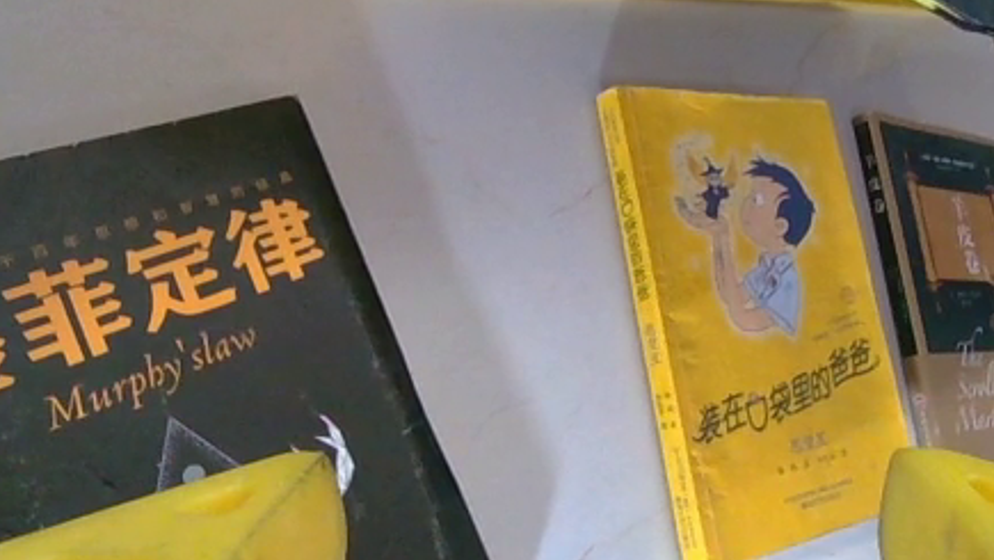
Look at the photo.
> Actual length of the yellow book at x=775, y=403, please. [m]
0.208
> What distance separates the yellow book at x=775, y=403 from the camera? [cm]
40.5
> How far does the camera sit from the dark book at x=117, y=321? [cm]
25.2
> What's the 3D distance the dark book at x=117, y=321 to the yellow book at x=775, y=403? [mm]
272
